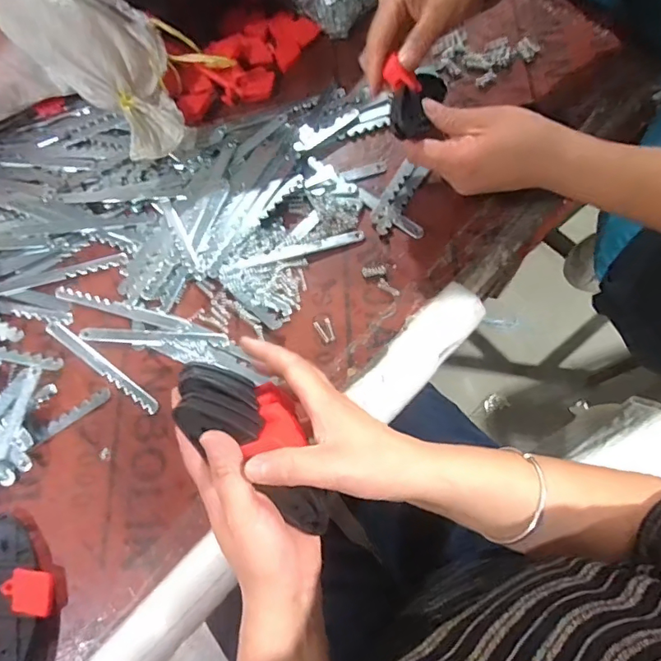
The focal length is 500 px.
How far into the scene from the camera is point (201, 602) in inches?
15.47

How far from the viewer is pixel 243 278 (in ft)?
1.594

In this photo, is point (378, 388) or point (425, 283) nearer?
point (378, 388)

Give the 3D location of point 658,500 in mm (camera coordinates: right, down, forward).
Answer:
(220, 114, 333)

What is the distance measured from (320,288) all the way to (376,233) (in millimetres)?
83

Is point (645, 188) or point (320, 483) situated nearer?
point (320, 483)

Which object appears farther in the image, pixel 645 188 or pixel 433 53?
pixel 433 53

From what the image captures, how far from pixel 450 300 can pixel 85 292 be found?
362 millimetres

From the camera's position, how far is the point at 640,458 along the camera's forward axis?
631 millimetres

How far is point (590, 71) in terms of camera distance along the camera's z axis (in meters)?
0.549

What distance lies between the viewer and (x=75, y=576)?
1.350 feet

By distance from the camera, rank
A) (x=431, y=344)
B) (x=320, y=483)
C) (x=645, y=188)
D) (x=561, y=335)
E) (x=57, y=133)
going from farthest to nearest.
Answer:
(x=561, y=335), (x=57, y=133), (x=431, y=344), (x=645, y=188), (x=320, y=483)

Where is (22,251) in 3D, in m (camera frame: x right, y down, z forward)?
(-0.320, -0.082, 0.517)

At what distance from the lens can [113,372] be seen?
18.51 inches

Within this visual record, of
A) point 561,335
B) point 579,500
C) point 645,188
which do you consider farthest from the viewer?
point 561,335

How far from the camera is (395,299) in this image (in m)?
0.479

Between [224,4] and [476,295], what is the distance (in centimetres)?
45.5

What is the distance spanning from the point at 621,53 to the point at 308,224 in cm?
40.5

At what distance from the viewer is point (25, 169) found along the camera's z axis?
21.64 inches

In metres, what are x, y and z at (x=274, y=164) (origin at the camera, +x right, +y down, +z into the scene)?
(-0.059, -0.176, 0.525)

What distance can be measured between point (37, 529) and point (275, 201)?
37.0cm

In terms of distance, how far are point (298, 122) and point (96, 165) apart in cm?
22.6

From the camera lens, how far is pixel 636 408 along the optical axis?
0.670m
